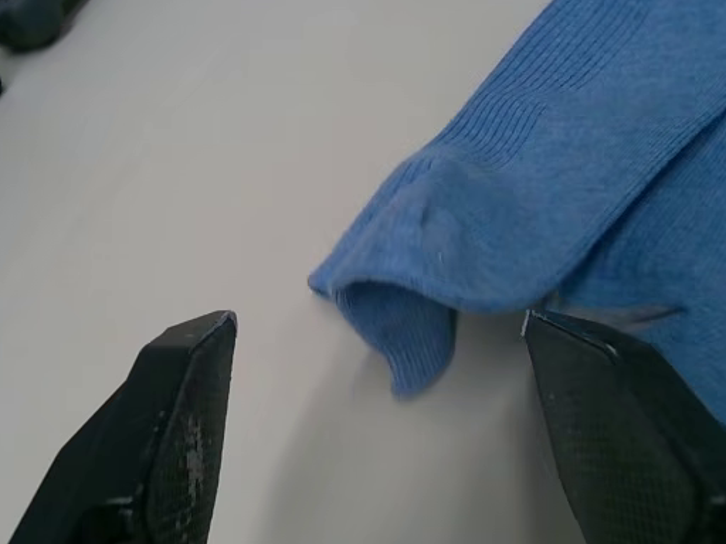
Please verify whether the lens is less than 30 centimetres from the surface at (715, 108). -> Yes.
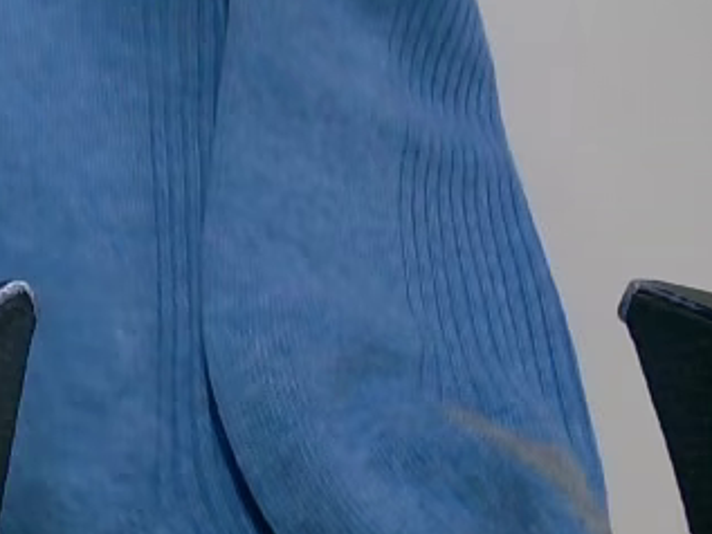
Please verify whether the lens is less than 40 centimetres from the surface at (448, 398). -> Yes.
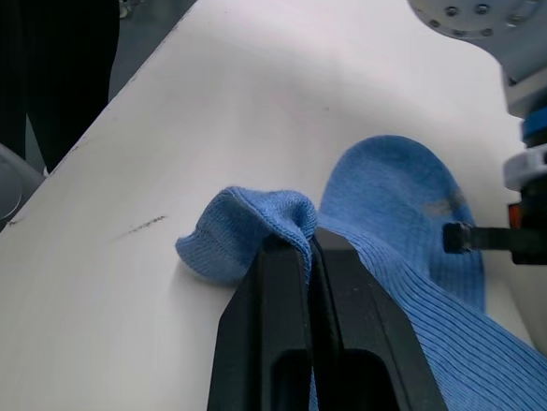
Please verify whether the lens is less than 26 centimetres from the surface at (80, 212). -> Yes.
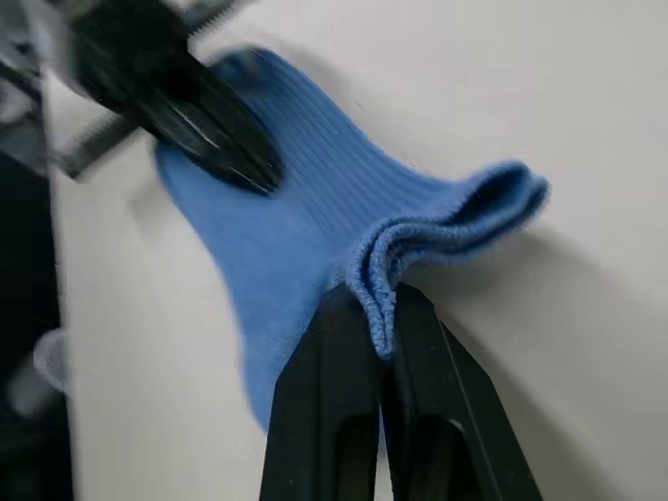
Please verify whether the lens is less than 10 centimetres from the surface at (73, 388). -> No.
